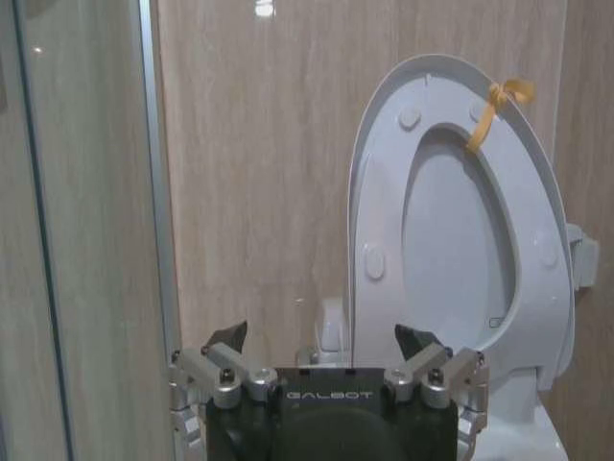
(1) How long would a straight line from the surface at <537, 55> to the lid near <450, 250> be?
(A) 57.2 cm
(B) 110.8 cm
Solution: (A)
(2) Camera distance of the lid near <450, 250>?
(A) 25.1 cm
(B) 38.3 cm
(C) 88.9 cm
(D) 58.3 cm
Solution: (D)
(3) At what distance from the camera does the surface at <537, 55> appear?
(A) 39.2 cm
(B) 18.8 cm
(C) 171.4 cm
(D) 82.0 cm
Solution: (D)
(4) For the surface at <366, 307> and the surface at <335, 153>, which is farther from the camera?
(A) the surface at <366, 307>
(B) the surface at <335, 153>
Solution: (B)
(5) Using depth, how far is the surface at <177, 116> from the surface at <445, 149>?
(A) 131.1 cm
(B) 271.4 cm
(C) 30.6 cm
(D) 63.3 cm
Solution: (D)
